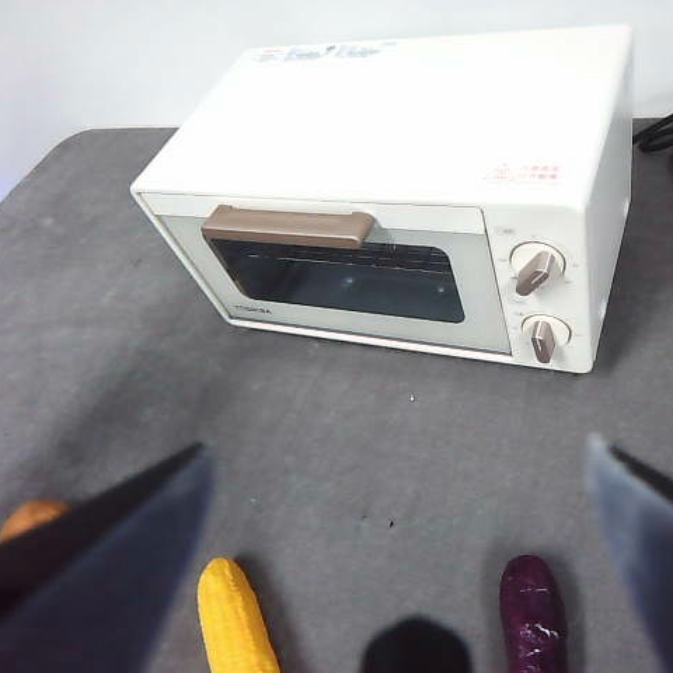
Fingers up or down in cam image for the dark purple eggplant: Down.
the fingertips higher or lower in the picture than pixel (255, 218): Lower.
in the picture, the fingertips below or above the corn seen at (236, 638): Above.
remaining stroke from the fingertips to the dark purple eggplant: 7.1 inches.
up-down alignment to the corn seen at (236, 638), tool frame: Down by 10.6 inches.
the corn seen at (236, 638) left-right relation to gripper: Left.
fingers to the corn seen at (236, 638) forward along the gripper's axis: 8.1 inches.
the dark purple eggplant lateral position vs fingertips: Right by 3.1 inches.
